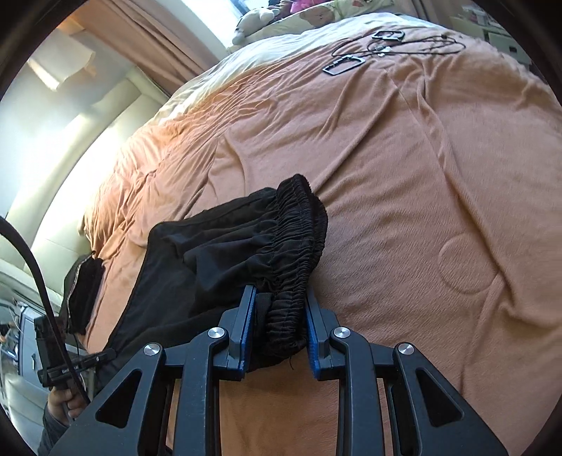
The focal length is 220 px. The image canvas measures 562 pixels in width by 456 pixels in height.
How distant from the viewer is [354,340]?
69 mm

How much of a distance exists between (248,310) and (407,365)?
0.069m

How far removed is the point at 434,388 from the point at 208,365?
7.3 centimetres

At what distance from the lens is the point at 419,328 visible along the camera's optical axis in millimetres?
140

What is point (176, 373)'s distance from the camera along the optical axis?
5.9 cm

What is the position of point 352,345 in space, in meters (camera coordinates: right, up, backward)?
(0.025, -0.038, -0.066)

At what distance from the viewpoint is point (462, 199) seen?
159mm

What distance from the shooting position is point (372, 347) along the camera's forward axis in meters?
0.068

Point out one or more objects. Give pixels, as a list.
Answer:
- orange bedspread [421, 158]
- gathered elastic waistband [299, 231]

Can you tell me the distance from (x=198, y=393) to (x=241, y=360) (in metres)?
0.023

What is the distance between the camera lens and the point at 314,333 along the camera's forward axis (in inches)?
3.06

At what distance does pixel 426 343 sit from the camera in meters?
0.131

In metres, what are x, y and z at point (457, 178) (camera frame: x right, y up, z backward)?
(0.187, 0.061, -0.168)

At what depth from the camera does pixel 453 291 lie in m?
0.135

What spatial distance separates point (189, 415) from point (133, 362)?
31mm
